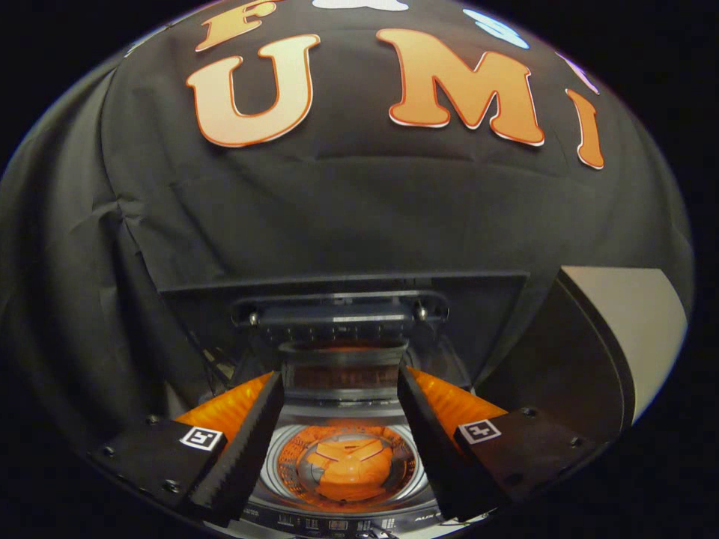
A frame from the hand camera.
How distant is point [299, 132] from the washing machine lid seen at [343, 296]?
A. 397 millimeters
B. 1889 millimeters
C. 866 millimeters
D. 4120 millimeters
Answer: A
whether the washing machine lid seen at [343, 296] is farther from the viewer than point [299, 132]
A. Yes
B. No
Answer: B
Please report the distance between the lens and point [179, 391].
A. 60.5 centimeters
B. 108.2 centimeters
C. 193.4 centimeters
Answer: A
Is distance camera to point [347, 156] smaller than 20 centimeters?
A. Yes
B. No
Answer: B
